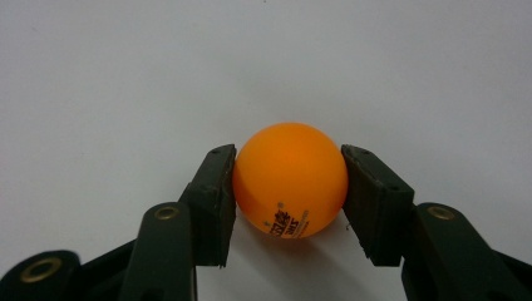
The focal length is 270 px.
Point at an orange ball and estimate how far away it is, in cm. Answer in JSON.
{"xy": [290, 171], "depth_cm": 6.9}
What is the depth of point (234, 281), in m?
0.105
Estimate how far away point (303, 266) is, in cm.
10.6
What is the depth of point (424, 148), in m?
0.125
